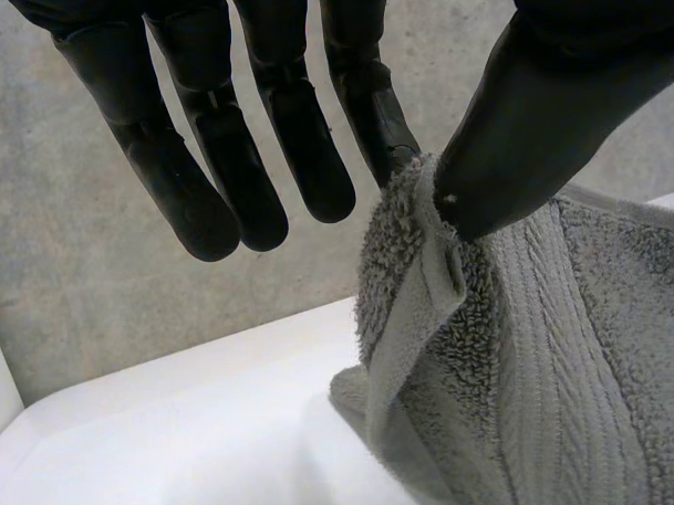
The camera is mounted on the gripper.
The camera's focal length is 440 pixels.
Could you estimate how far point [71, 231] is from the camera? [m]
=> approximately 0.58 meters
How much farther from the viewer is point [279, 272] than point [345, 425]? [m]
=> approximately 0.34 meters
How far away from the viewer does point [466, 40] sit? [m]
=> approximately 0.71 meters
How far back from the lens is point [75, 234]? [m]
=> approximately 0.59 meters
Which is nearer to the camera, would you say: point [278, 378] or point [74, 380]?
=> point [278, 378]
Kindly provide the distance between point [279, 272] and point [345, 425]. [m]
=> approximately 0.37 meters
